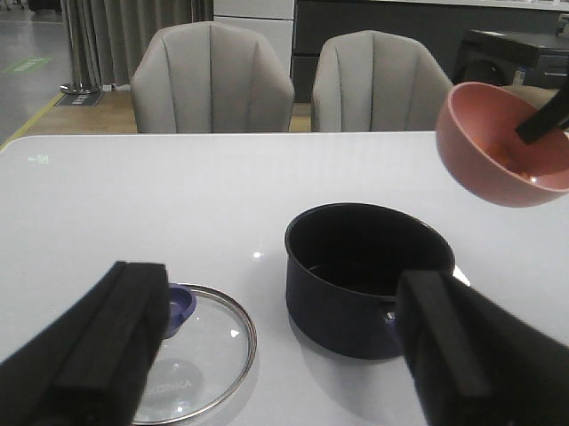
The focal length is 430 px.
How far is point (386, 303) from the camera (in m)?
0.373
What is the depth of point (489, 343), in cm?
8.0
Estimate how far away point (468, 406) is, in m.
0.076
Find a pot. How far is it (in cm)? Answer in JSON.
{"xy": [365, 275], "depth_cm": 52.9}
